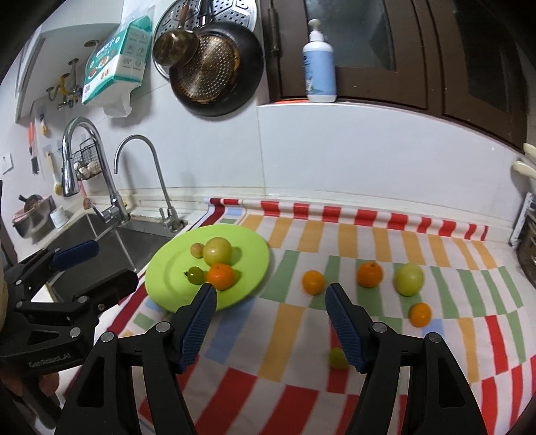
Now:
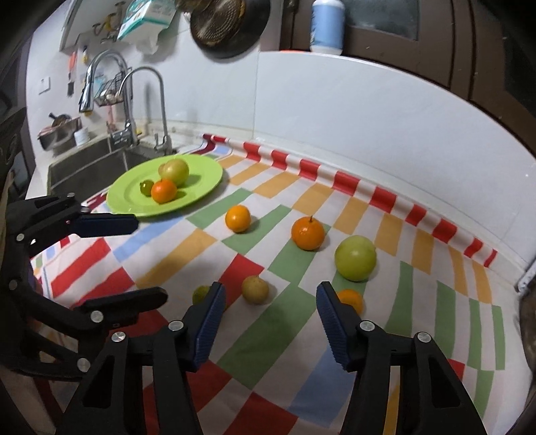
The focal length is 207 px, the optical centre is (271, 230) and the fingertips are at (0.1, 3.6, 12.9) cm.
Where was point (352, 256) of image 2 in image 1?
[412, 280]
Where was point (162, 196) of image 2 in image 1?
[224, 283]
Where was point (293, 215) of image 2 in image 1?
[345, 262]
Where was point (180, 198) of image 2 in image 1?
[240, 280]
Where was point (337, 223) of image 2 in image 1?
[377, 256]
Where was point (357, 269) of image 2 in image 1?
[416, 287]
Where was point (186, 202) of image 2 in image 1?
[254, 284]
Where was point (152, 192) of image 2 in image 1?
[210, 281]
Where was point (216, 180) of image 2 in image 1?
[264, 250]
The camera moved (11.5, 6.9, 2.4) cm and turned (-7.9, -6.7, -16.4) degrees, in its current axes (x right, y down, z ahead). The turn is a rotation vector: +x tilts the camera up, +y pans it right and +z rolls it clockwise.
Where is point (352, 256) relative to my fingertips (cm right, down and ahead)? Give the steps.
In image 1: (412, 280)
Lens distortion: too large to triangulate
Depth ≈ 19.9 cm
Right of the camera ≈ 8.4 cm
Down from the camera ≈ 2.7 cm
From the fingertips = (right, down, depth) - fingertips = (8.4, 2.7, 19.9) - (0.1, 3.6, 12.9) = (8.3, -0.9, 7.0) cm
Between the fingers? no
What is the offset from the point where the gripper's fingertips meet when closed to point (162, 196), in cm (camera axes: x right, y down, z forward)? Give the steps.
In image 1: (224, 283)
Lens distortion: too large to triangulate
Depth ≈ 27.0 cm
Right of the camera ≈ -15.9 cm
Down from the camera ≈ -5.0 cm
From the fingertips = (right, down, depth) - fingertips = (-15.9, -5.0, 27.0) - (0.1, 3.6, 12.9) = (-16.0, -8.6, 14.1) cm
Between the fingers? no
